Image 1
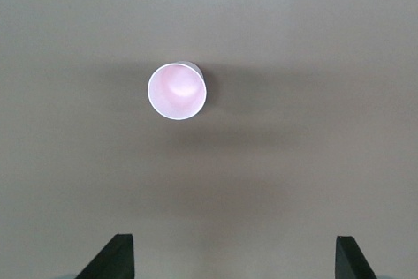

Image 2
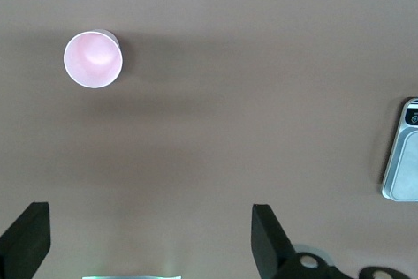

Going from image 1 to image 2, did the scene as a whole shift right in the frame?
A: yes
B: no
B
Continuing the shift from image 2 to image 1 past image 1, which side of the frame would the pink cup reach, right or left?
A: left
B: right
B
